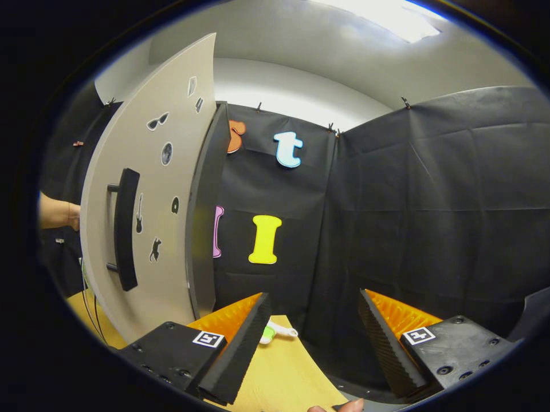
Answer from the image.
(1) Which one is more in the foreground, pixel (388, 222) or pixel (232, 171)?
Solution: pixel (388, 222)
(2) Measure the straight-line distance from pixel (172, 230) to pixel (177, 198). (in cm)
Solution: around 8.2 centimetres
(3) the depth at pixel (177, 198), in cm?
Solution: around 38.7 centimetres
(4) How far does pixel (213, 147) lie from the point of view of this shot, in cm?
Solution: around 54.8 centimetres
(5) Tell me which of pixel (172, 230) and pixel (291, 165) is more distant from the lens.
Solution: pixel (291, 165)
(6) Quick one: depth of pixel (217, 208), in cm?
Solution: around 98.3 centimetres
